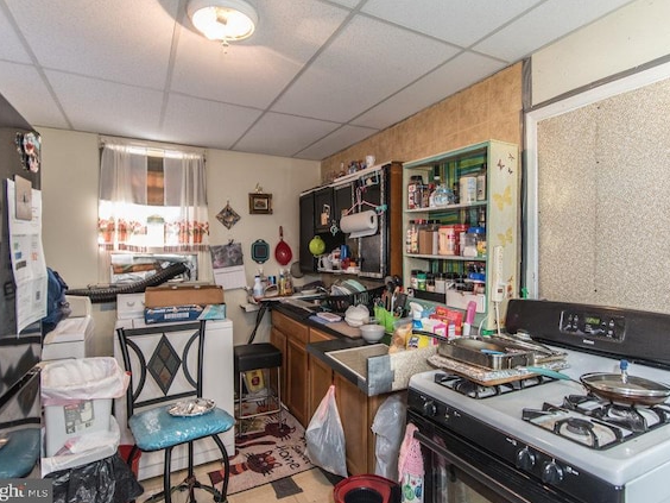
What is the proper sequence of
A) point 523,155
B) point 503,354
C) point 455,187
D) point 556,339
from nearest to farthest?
point 503,354 → point 556,339 → point 523,155 → point 455,187

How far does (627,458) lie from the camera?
0.81 meters

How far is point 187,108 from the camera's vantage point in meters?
2.61

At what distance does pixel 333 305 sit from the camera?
2.95 metres

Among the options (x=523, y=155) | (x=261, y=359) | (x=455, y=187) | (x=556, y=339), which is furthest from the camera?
(x=261, y=359)

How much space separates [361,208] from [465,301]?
1195mm

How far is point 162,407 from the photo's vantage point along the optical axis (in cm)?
211

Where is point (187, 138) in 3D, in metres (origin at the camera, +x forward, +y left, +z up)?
(3.34, 1.31, 1.00)

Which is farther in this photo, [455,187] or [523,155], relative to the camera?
[455,187]

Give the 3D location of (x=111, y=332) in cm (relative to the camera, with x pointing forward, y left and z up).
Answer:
(320, 188, -68)

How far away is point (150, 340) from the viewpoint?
2.24 meters

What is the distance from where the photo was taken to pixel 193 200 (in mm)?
3550

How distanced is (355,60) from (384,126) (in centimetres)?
109

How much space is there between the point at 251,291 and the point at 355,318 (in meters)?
1.74

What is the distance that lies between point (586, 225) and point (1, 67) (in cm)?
304

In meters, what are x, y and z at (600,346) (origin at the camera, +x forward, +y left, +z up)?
(1.31, -0.97, -0.35)

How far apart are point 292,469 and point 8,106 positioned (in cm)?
232

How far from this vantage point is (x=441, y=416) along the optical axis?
4.03 feet

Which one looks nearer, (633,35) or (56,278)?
(633,35)

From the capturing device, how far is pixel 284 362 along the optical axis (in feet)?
10.3

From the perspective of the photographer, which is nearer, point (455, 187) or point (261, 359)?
point (455, 187)

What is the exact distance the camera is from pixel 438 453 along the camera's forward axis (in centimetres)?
123

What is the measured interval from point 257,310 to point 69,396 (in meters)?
2.22
